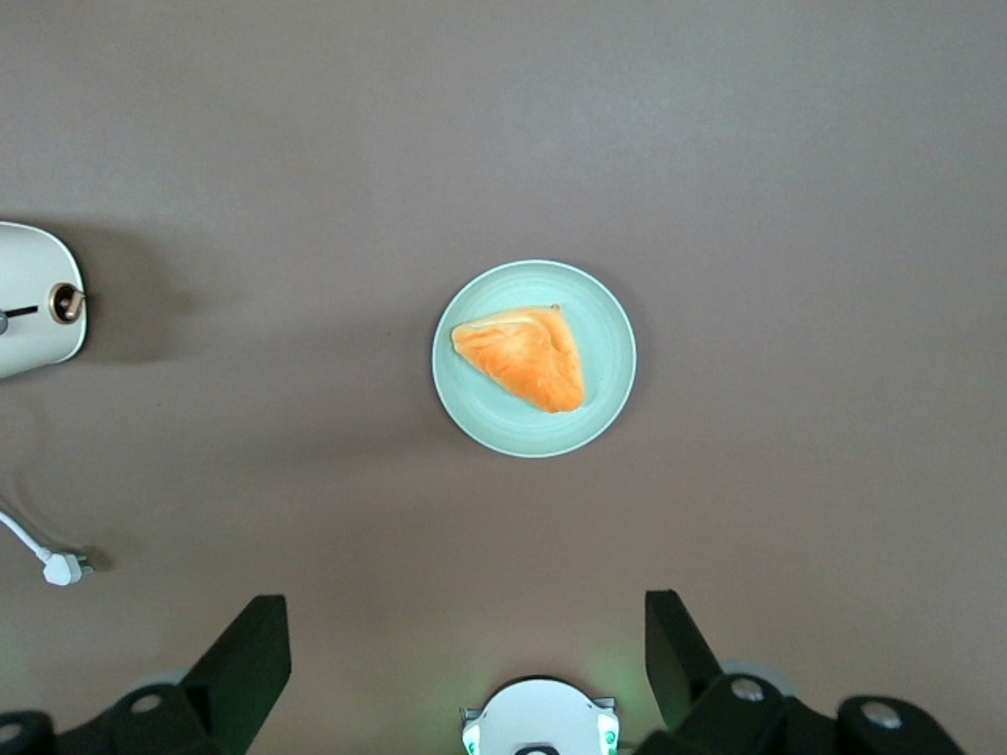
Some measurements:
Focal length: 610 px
### How far away from the viewer does the toaster button sit?
22.1 in

### For my lab report, what is the width of the green plate?
7.7 in

### What distance separates the green plate from the camera?
24.2 in

